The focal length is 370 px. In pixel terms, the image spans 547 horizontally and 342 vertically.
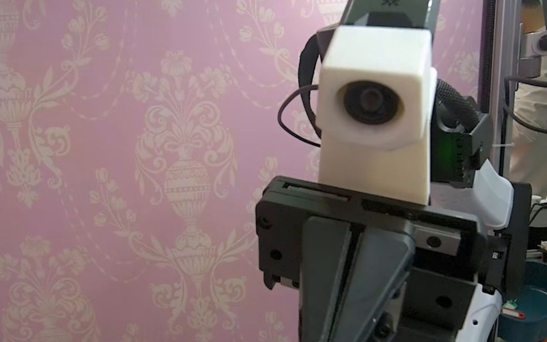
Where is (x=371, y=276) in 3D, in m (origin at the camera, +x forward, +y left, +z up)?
(0.141, -0.037, -0.038)

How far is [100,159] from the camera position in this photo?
64.1cm

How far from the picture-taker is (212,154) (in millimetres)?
652

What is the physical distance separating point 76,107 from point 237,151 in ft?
0.91

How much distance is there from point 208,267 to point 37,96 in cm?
39.4

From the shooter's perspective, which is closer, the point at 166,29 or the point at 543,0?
the point at 166,29

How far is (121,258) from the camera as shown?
67.0cm

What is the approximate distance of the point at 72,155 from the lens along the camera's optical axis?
25.03 inches

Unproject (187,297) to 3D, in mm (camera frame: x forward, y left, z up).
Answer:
(689, 161, -223)

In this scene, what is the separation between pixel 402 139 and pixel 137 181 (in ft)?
1.94

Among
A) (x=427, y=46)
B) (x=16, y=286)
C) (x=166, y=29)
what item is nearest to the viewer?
(x=427, y=46)

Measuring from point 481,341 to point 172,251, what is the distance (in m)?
0.49

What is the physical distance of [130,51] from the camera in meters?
0.62

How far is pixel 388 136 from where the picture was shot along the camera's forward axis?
0.13 metres

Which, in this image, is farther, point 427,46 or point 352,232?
point 352,232

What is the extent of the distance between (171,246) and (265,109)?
0.28m

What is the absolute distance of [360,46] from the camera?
0.393 feet

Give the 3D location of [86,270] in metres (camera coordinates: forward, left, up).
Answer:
(0.668, 0.341, -0.170)

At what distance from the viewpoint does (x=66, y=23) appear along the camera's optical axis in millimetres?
605

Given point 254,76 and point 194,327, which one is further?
point 194,327

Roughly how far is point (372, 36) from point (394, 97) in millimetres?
19

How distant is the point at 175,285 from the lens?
684 mm

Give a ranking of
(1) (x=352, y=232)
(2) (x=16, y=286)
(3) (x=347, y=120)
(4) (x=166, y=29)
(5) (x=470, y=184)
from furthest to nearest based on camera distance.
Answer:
(2) (x=16, y=286) > (4) (x=166, y=29) > (5) (x=470, y=184) > (1) (x=352, y=232) > (3) (x=347, y=120)
